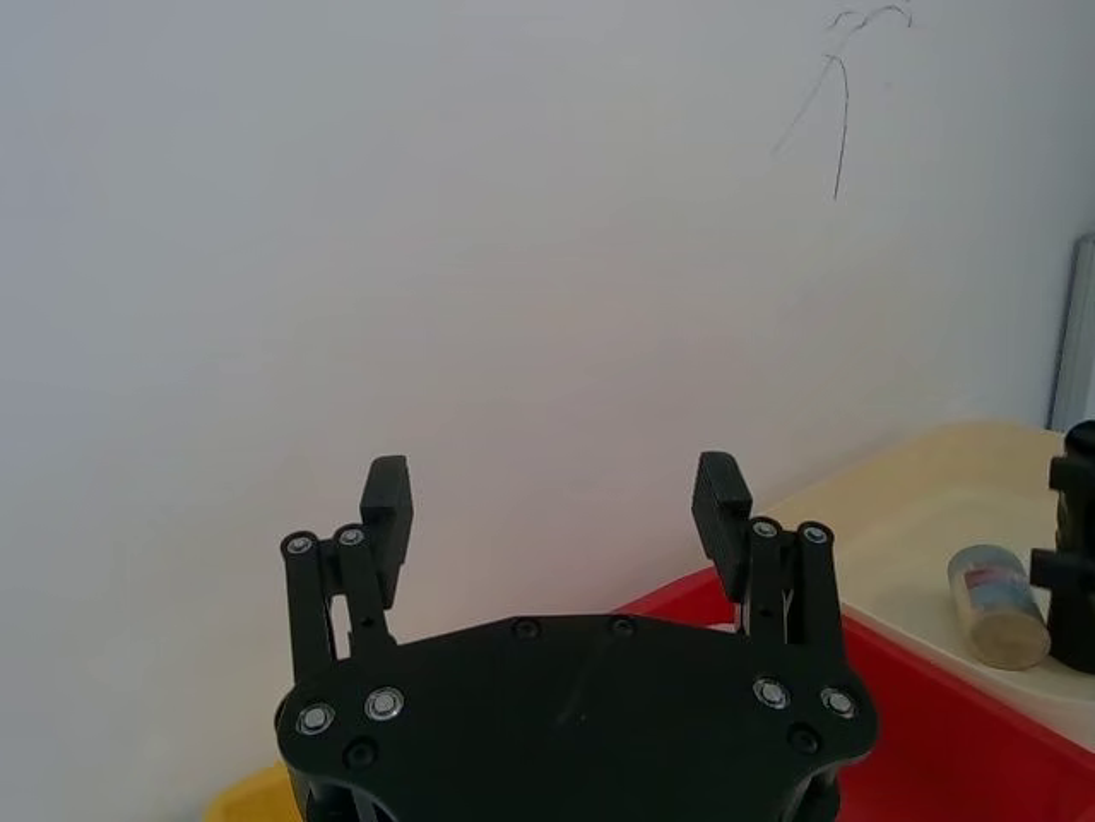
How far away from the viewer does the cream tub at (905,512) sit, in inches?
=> ~25.6 in.
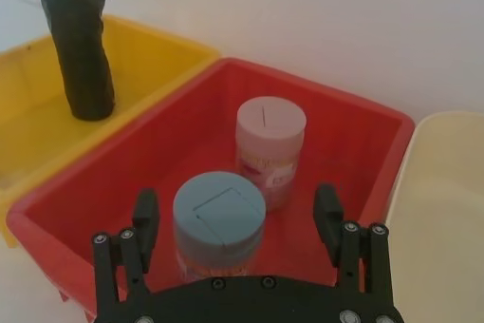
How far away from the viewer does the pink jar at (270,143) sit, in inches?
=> ~8.9 in.
